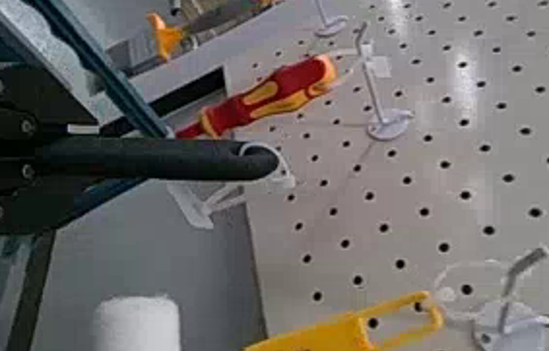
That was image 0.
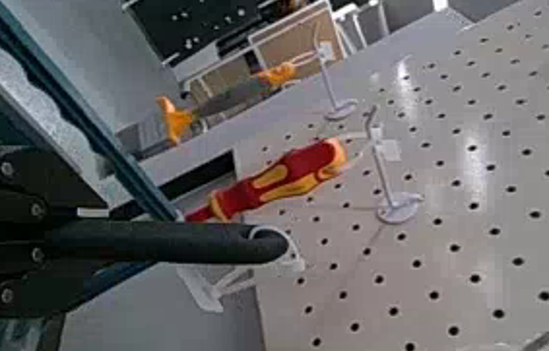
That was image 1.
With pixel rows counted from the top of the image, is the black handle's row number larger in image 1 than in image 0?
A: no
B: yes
B
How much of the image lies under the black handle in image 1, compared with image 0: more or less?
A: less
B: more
A
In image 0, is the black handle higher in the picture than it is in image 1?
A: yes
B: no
A
